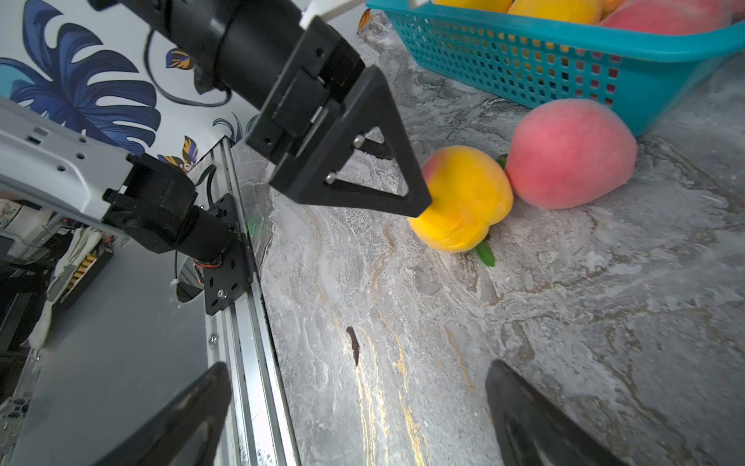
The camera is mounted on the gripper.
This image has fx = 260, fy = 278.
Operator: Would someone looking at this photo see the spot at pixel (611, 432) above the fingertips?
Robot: No
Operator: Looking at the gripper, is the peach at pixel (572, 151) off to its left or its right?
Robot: Right
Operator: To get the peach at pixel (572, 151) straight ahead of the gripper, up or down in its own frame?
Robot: Up
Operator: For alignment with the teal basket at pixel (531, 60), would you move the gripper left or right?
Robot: Right
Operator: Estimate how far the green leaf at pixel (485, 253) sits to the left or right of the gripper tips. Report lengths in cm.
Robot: 10.7 cm right
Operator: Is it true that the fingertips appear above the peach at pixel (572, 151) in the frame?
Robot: No
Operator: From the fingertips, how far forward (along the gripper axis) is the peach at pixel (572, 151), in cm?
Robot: 11.0 cm
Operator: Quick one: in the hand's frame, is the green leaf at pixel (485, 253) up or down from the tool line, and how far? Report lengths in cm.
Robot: 3.2 cm down
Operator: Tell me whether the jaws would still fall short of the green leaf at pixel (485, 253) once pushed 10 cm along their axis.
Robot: Yes
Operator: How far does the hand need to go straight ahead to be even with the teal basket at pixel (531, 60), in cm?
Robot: 18.7 cm
